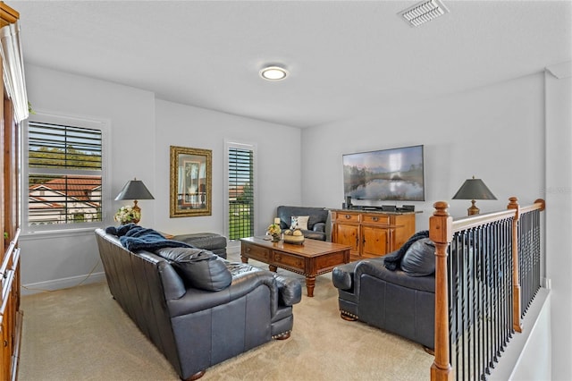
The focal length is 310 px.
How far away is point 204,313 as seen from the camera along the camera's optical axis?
6.69 feet

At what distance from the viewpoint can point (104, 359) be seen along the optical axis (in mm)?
2305

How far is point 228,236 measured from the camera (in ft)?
19.7

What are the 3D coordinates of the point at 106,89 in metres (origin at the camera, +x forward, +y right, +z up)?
(4.27, -2.50, 1.40)

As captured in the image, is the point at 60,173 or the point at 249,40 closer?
the point at 249,40

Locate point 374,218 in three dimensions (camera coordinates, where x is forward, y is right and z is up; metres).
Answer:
(5.08, 1.46, -0.47)

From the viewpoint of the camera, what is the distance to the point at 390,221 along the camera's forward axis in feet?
16.0

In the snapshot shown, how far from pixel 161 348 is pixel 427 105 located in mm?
5037

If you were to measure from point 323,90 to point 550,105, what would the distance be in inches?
114

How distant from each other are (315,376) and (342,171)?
15.6 feet

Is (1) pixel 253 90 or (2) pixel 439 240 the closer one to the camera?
(2) pixel 439 240

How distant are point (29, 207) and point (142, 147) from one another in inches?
61.2

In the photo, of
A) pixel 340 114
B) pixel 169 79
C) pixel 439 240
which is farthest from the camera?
pixel 340 114

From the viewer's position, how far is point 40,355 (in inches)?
93.3

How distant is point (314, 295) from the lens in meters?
3.60

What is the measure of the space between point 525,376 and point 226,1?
13.3ft

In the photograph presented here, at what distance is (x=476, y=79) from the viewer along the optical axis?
4148 millimetres

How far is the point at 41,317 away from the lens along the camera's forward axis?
3031 millimetres

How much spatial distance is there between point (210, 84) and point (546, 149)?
14.7ft

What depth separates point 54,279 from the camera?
12.8ft

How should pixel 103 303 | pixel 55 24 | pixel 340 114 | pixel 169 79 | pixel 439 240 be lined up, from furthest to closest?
pixel 340 114, pixel 169 79, pixel 103 303, pixel 55 24, pixel 439 240

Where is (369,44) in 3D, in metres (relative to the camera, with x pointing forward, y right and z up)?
(3.17, 0.86, 1.51)

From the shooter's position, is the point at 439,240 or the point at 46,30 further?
the point at 46,30
